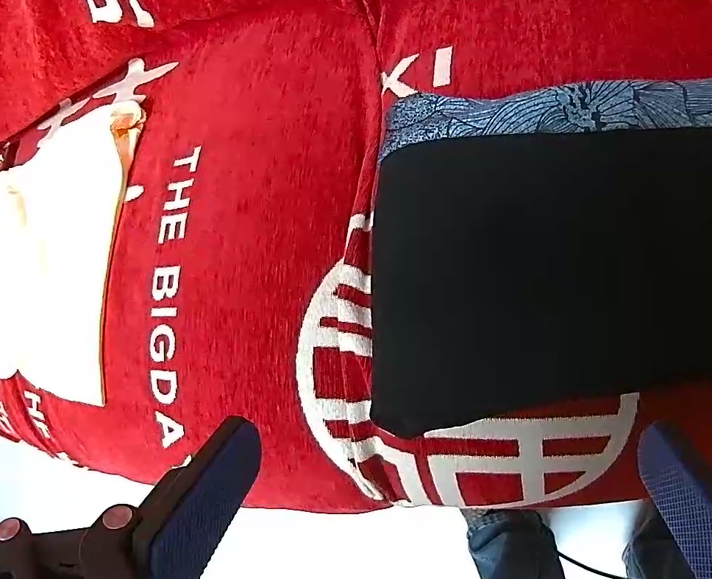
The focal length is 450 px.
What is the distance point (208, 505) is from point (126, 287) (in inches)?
15.65

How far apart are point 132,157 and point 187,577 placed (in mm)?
504

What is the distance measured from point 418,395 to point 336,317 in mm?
127

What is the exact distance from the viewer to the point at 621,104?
237mm

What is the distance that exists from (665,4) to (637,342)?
1.203 ft

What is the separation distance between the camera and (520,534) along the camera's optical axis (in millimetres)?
575

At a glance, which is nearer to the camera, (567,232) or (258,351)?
(567,232)

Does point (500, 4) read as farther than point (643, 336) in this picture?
Yes

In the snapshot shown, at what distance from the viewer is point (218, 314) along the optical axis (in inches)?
15.43

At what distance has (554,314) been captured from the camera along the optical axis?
0.24 meters

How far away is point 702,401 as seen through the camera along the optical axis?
25.3 cm

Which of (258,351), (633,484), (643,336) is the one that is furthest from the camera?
(258,351)

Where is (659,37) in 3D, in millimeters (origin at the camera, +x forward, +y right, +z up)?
(309, 271, 241)

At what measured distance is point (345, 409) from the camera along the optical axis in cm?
36.1

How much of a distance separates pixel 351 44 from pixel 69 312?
432mm

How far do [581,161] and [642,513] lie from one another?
70.3 centimetres

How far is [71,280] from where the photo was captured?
456 millimetres

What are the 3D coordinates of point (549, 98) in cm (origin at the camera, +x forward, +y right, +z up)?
(24.5, 11.4, 11.9)

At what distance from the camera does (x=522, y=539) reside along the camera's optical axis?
56.0cm

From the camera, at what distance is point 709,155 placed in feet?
0.68

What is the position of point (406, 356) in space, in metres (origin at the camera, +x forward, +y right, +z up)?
(0.267, 0.029, -0.039)

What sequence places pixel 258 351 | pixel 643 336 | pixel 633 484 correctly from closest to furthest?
1. pixel 643 336
2. pixel 633 484
3. pixel 258 351

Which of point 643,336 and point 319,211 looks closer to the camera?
point 643,336
